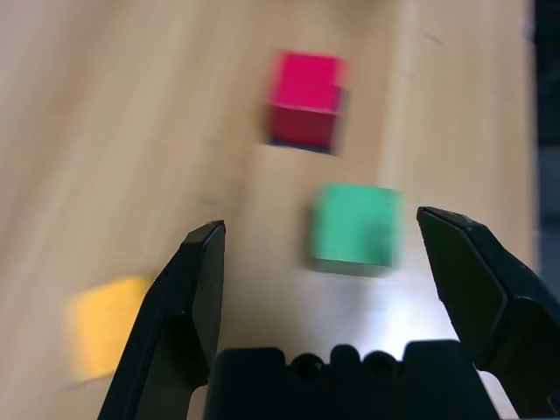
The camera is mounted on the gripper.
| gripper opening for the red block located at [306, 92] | 3.9 cm. |
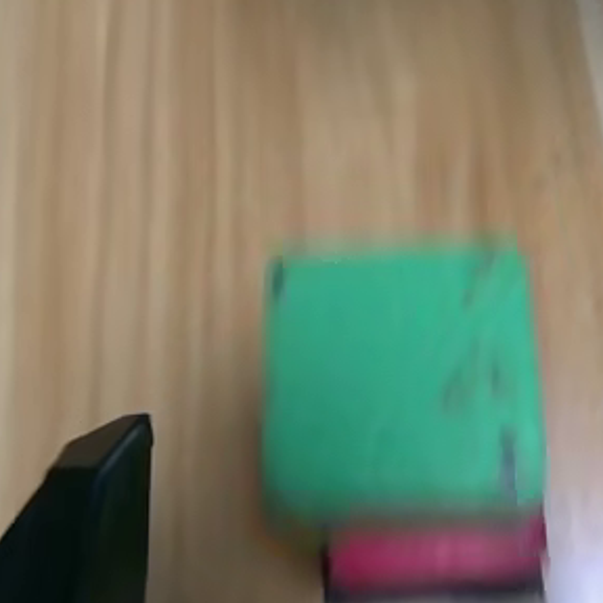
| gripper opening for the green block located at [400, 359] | 4.1 cm. |
